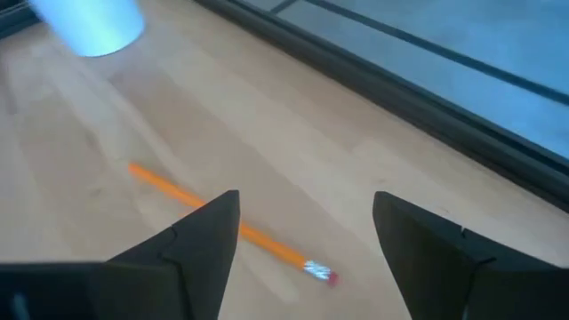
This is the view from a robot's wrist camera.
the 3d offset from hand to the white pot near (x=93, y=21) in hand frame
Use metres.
The fingertips need to go 0.210 metres to the left, 0.086 metres up and 0.234 metres forward.

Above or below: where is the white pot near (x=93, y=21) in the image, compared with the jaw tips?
The white pot near (x=93, y=21) appears above the jaw tips in the image.

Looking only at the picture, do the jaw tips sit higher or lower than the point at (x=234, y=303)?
The jaw tips are higher in the picture.

